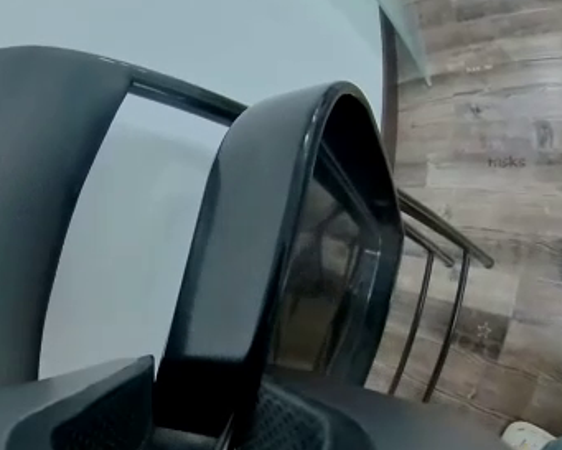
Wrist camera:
What's the depth of the surface at (154, 18) in this frame? Use a full sentence. The depth at the surface at (154, 18) is 28.0 cm.
Between the surface at (139, 254) and the surface at (350, 33), which is further from where the shot was taken? Use a full sentence. Between the surface at (350, 33) and the surface at (139, 254), the more distant from the lens is the surface at (350, 33).
Depth order question: does the surface at (167, 73) come after the surface at (369, 96) going away from the camera? True or false? false
For this image, determine the depth of the surface at (140, 180). Use a full sentence. The distance between the lens and the surface at (140, 180) is 28.2 cm.
Kindly provide the distance between the surface at (154, 18) and the surface at (139, 254). Use a full sentence. The surface at (154, 18) and the surface at (139, 254) sit about 35.0 cm from each other.
What is the direct line distance between the surface at (350, 33) and the surface at (369, 96)? Use a full sentence. The vector from the surface at (350, 33) to the surface at (369, 96) has a length of 19.2 cm.
distance from camera to the surface at (159, 139)? Use a full sentence. Seen from the camera, the surface at (159, 139) lies at a depth of 29.7 cm.
